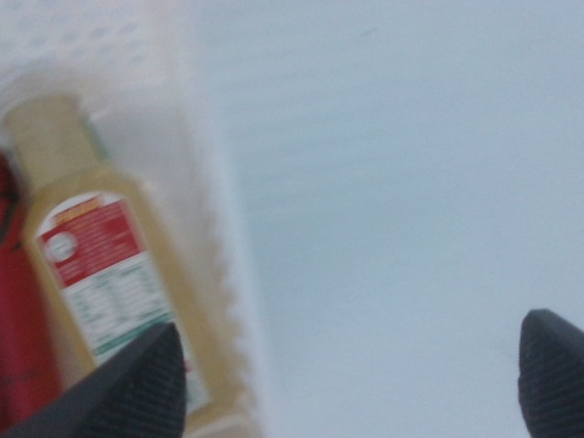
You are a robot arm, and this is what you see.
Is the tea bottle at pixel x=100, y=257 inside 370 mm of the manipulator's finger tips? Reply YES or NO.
YES
